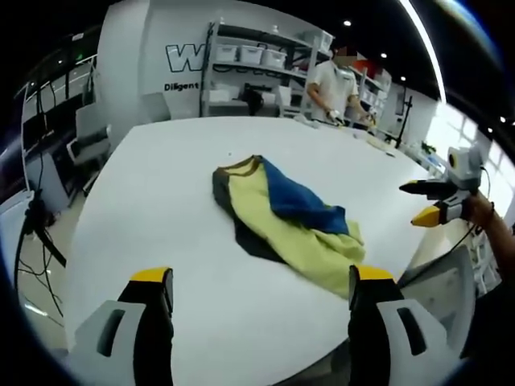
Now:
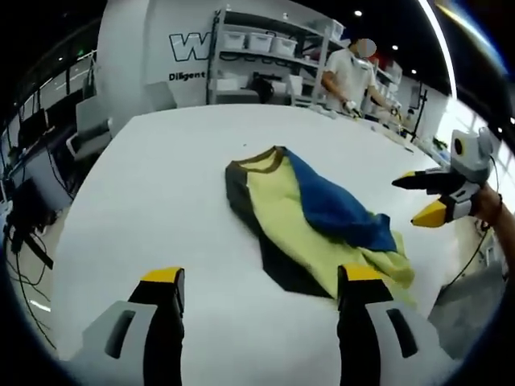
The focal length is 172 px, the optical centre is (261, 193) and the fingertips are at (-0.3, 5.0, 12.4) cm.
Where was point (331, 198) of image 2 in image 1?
[293, 194]
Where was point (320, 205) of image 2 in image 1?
[284, 199]
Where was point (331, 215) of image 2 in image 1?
[291, 206]
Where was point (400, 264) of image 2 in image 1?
[349, 244]
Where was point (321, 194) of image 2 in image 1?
[286, 191]
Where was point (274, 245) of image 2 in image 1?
[246, 226]
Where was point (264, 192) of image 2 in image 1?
[241, 190]
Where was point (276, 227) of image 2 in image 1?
[248, 215]
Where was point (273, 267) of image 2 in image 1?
[245, 241]
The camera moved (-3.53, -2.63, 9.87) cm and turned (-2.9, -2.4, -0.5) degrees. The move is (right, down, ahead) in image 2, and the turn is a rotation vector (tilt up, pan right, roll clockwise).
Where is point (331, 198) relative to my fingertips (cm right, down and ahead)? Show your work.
In image 1: (293, 194)
Lens distortion: too large to triangulate
Estimated depth ~ 29.1 cm
Right of the camera ~ 12.6 cm
Down from the camera ~ 0.9 cm
Offset = (right, down, depth) - fingertips = (12.6, 0.9, 29.1) - (-0.3, 5.0, 12.4) = (12.9, -4.1, 16.7) cm
Between the fingers? no
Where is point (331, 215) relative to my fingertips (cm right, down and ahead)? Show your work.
In image 1: (291, 206)
Lens distortion: too large to triangulate
Estimated depth ~ 27.4 cm
Right of the camera ~ 11.9 cm
Down from the camera ~ 3.7 cm
Offset = (right, down, depth) - fingertips = (11.9, 3.7, 27.4) - (-0.3, 5.0, 12.4) = (12.2, -1.3, 15.0) cm
Between the fingers? no
